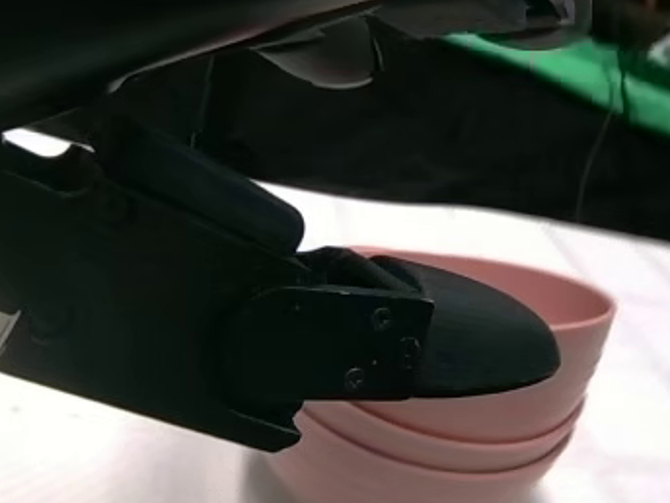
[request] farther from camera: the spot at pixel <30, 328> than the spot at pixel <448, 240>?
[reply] No
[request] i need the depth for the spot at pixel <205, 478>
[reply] 29.0 cm
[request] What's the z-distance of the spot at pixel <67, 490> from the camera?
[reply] 27.1 cm
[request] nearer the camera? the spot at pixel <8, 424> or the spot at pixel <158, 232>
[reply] The spot at pixel <158, 232>
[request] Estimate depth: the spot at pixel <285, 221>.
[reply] 12.1 cm
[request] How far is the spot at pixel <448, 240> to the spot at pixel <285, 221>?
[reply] 44.6 cm
